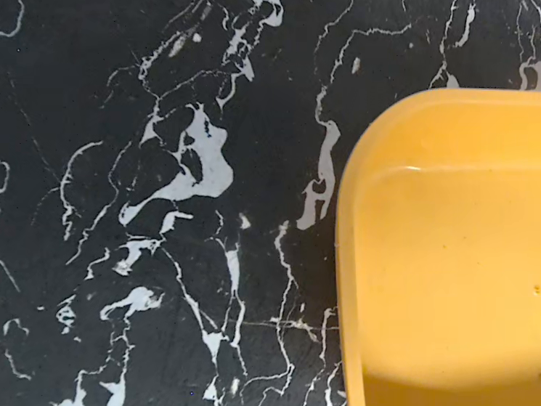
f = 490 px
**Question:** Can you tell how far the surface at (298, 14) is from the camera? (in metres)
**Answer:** about 0.250 metres

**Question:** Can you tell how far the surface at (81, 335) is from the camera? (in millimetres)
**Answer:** about 223 millimetres

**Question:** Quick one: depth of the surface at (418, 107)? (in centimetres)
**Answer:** about 17.9 centimetres

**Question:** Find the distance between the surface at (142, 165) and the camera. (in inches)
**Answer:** about 9.2 inches

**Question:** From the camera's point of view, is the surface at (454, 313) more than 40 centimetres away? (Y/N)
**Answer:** N

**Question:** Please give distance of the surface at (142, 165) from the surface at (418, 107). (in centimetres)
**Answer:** about 12.1 centimetres

